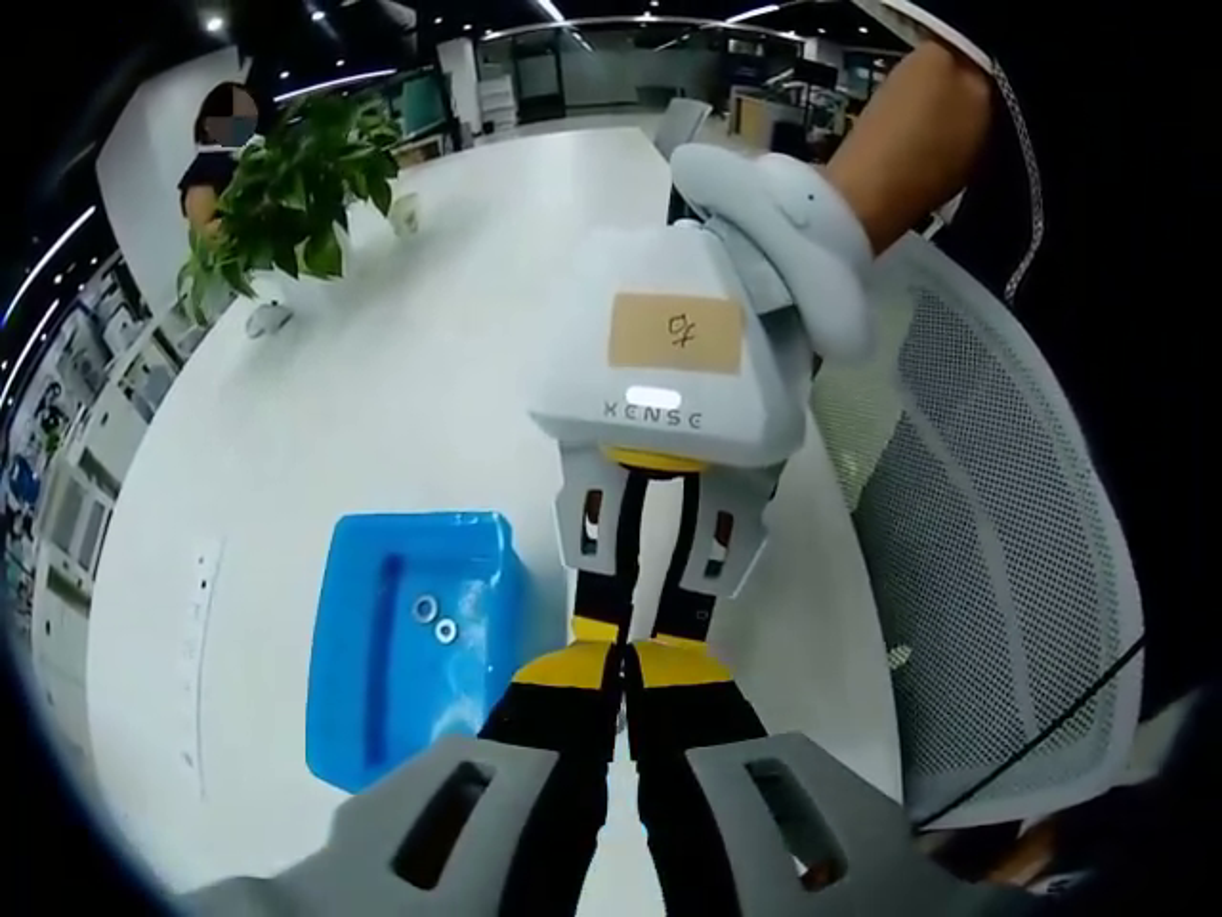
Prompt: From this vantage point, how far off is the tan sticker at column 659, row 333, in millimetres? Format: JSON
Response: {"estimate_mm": 73}

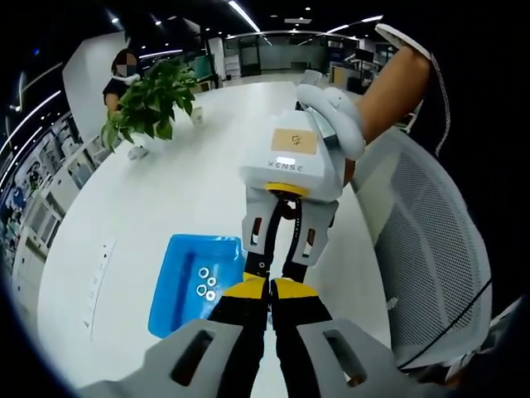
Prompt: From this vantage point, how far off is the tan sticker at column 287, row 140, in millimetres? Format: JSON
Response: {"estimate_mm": 91}

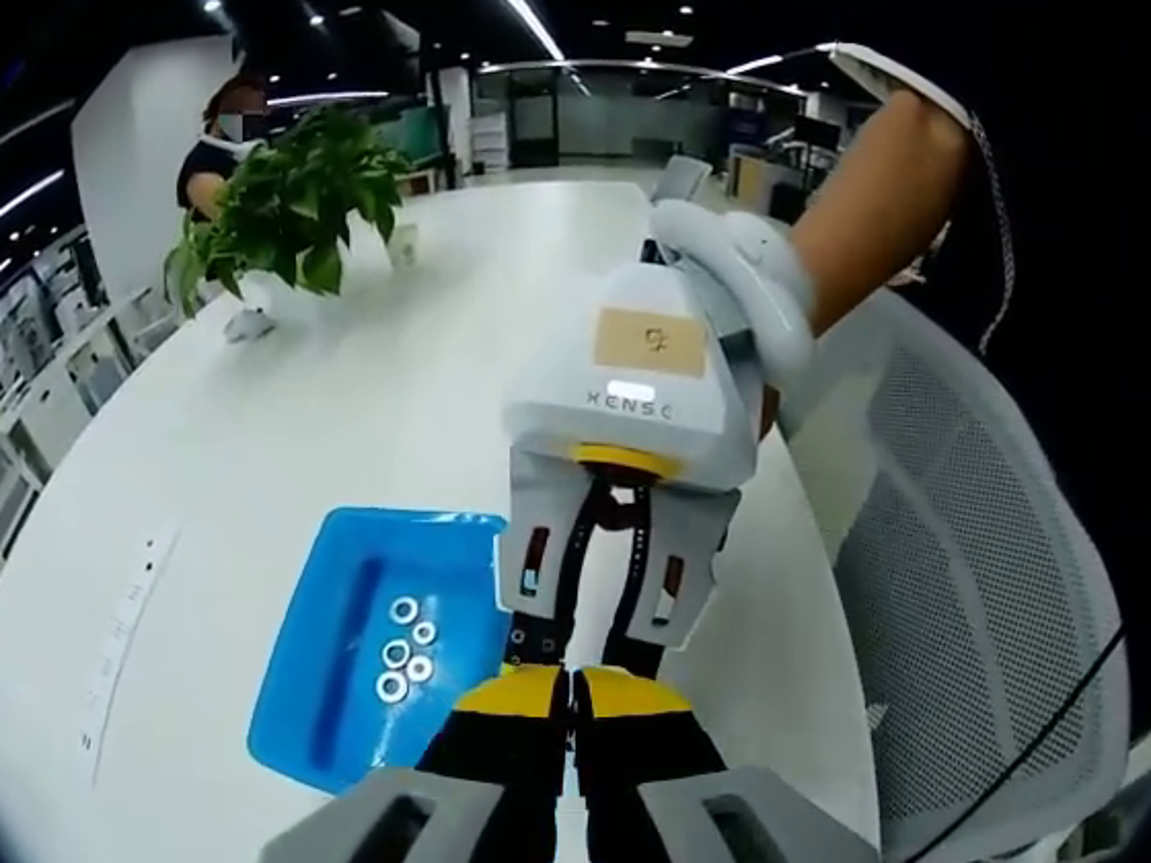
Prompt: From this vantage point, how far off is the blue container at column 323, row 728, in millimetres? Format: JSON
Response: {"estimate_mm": 192}

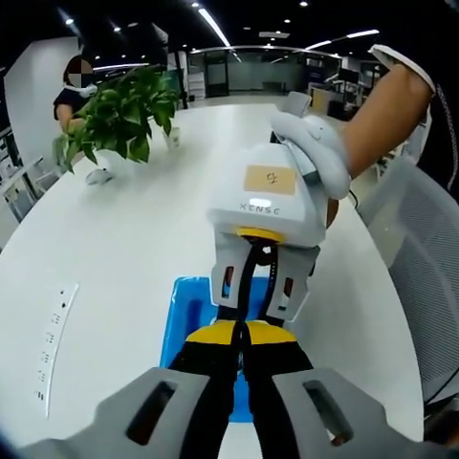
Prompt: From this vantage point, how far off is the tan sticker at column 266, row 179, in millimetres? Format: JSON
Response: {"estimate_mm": 95}

